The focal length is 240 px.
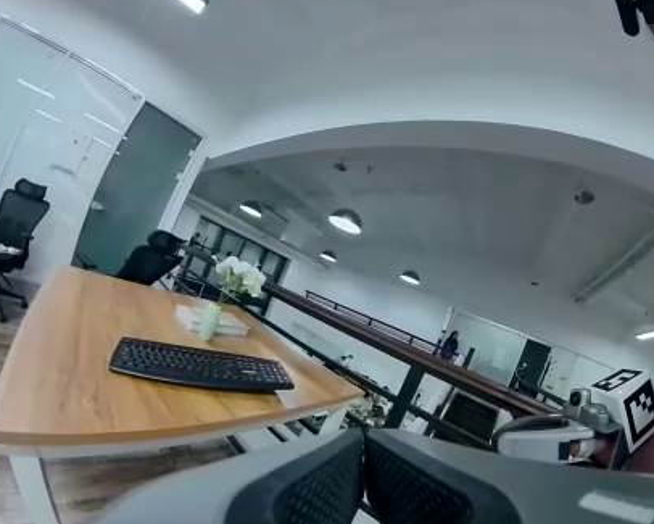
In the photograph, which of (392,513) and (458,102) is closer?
(392,513)

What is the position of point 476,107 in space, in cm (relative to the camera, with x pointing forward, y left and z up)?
(110.9, -76.5, 88.6)

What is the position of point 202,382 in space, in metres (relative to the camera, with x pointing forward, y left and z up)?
(0.482, 0.291, -0.259)

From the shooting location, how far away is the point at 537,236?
2997 millimetres

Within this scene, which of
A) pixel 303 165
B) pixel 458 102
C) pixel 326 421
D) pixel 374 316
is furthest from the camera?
pixel 374 316

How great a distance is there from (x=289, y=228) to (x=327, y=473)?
638.3cm

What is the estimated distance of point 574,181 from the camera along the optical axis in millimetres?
1957

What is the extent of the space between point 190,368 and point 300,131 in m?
2.003

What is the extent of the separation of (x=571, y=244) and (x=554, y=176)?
4.645ft

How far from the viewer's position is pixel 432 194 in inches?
141.39

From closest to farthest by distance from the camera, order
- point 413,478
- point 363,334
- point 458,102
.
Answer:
1. point 413,478
2. point 363,334
3. point 458,102

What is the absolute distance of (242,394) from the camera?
1.758 ft

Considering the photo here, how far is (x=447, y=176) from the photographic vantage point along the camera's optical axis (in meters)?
3.125

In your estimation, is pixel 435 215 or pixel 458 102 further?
pixel 435 215

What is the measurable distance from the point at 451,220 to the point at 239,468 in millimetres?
4445

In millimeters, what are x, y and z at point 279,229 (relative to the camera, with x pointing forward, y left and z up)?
(6291, 1206, 828)

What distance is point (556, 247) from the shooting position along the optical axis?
9.553 ft

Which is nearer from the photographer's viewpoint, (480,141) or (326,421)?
(326,421)

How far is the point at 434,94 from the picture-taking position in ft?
4.334

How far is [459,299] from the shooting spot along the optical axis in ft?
16.860

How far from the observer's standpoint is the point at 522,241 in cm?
329.7

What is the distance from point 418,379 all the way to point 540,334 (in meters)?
5.620

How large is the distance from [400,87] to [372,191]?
2.762m
